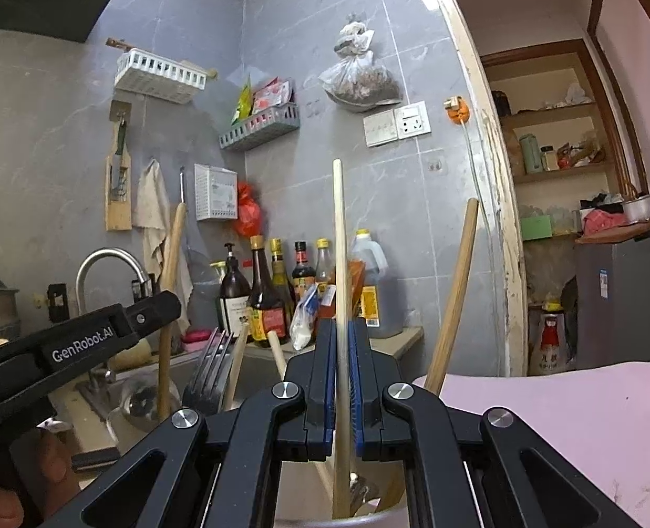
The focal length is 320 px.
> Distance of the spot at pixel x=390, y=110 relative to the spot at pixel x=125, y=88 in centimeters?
71.6 cm.
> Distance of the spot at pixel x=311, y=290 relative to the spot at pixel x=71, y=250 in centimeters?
57.8 cm.
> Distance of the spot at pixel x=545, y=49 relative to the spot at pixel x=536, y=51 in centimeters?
7.1 cm.
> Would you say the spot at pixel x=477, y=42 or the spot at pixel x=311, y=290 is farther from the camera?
The spot at pixel x=477, y=42.
